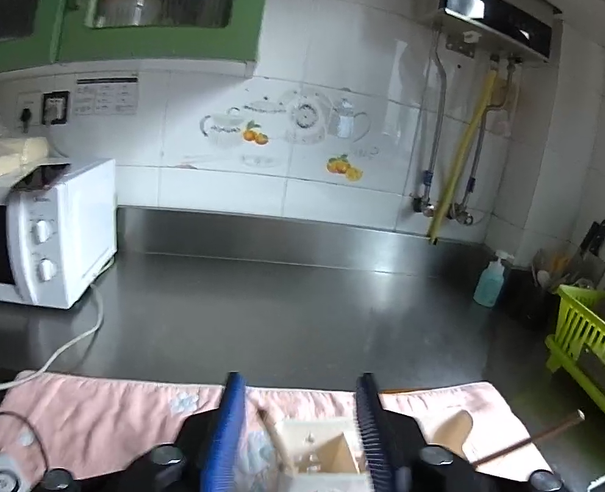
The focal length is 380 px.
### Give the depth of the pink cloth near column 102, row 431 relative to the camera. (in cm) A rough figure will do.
38

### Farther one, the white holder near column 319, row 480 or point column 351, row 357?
point column 351, row 357

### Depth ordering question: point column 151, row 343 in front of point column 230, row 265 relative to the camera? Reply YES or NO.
YES.

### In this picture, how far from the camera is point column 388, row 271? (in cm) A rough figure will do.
109

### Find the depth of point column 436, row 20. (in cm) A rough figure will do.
77

